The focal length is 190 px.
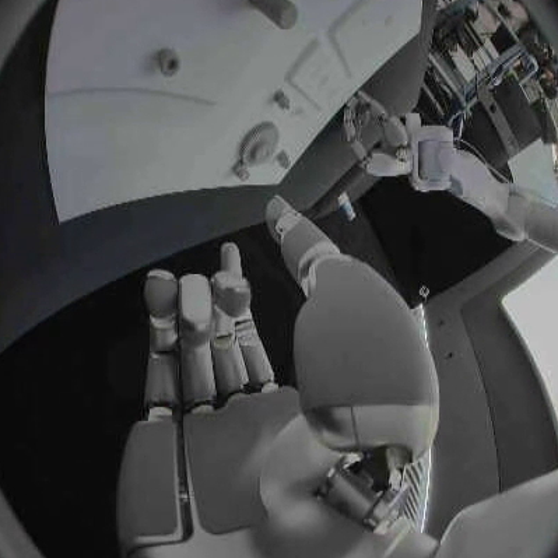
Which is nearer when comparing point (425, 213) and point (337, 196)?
point (337, 196)

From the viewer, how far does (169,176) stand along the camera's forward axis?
0.586ft

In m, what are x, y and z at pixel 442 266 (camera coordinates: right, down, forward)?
(2.547, -0.160, 2.282)

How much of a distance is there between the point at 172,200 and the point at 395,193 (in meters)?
3.345

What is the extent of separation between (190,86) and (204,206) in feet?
0.618

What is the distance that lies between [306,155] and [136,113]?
0.351 meters

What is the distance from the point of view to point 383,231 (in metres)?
2.911

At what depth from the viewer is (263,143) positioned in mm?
219

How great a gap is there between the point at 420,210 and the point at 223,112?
328.5 centimetres

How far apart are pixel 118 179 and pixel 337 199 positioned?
1219 mm

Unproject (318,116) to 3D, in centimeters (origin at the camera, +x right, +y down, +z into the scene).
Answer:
(6.6, -21.9, 26.9)

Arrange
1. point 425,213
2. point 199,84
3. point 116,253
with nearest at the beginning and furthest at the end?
point 199,84 < point 116,253 < point 425,213

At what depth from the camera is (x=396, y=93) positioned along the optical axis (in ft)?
1.092

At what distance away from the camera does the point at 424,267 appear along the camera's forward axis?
2.497 metres

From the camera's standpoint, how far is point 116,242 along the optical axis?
0.619 ft

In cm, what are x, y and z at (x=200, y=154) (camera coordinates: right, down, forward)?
(-8.9, -11.3, 18.6)

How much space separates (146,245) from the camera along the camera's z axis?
24.4 centimetres

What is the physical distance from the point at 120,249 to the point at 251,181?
0.229m

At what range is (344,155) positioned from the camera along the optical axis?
1.734 ft

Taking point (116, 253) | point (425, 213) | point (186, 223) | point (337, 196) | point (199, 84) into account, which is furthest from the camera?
point (425, 213)

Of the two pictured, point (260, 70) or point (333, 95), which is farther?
point (333, 95)

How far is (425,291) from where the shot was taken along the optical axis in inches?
97.97

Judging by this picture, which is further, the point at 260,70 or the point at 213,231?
the point at 213,231
